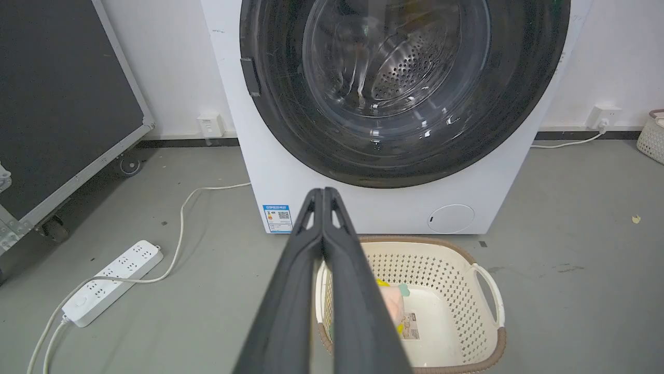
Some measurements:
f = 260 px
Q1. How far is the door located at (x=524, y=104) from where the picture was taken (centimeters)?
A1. Maybe 40.7 centimeters.

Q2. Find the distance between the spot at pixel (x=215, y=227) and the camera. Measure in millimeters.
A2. That's 808 millimeters.

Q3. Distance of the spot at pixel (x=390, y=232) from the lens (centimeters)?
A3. Around 69.2 centimeters.

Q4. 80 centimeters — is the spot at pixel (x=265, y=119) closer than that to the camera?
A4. Yep.

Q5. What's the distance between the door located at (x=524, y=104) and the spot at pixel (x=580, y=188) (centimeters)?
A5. Roughly 70.5 centimeters in a straight line.

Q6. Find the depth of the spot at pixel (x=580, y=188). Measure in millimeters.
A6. Its depth is about 831 millimeters.

